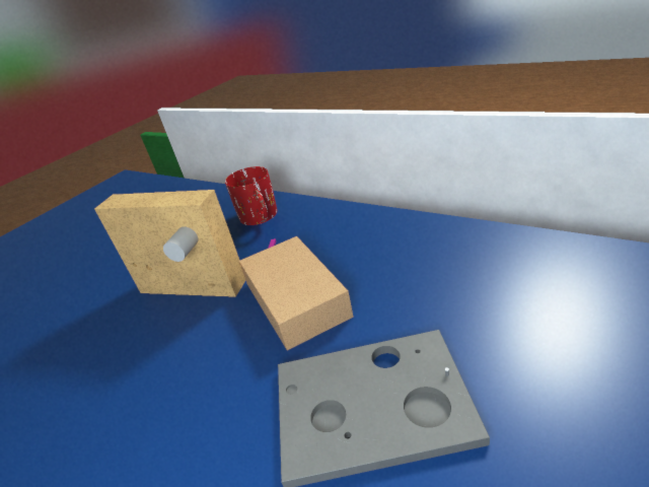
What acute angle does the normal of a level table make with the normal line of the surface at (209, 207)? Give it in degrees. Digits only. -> 90
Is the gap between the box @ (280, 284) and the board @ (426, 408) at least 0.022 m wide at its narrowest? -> yes
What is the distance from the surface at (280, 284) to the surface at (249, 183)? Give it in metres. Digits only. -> 0.384
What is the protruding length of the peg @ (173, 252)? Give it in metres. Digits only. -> 0.043
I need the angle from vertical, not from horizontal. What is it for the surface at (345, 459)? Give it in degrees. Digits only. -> 90
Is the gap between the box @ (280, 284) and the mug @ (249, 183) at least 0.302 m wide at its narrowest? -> no
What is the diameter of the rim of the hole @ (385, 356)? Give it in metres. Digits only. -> 0.037
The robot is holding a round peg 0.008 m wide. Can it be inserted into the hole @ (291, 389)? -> yes
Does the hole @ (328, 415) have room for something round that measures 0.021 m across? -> yes
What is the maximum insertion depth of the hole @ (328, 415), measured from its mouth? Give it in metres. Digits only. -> 0.010
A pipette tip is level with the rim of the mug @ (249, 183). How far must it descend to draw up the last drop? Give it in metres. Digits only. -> 0.092
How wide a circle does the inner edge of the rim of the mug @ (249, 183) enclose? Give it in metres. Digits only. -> 0.090
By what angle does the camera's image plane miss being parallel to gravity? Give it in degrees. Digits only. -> 33
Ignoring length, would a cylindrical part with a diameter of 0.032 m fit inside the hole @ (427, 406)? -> yes
